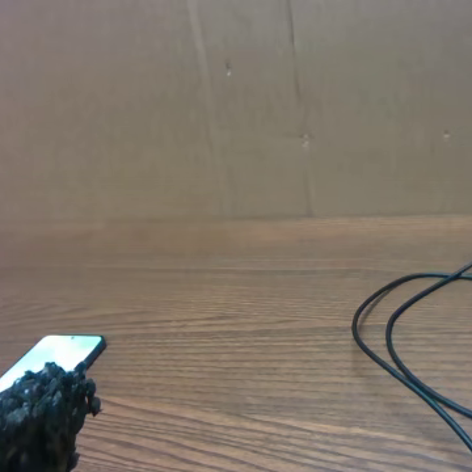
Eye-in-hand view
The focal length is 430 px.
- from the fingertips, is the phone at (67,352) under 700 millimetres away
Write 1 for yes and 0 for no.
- 1
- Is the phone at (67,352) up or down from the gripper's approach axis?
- down
